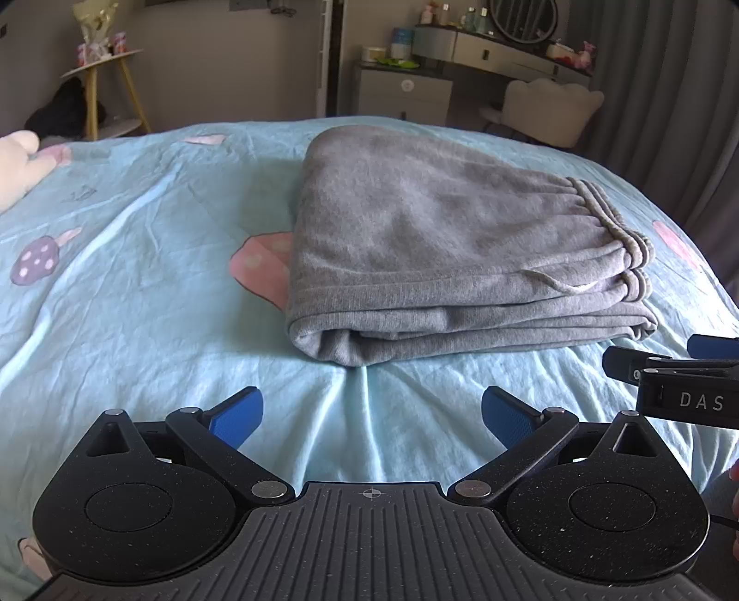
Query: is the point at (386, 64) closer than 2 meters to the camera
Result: Yes
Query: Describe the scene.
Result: A folded grey cloth lies on a bed covered with a light blue patterned sheet, with a black gripper with blue fingertips in the foreground. Part of another black device marked "DAS" shows at the right. Behind the bed are a dressing table with a round mirror, a pale chair, a small side table and grey curtains.
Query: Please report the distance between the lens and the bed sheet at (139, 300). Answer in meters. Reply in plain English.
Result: The camera is 0.221 meters from the bed sheet at (139, 300).
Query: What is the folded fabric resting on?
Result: A bed with a light blue sheet
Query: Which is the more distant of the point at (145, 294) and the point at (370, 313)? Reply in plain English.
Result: That would be the point at (145, 294).
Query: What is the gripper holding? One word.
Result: Nothing
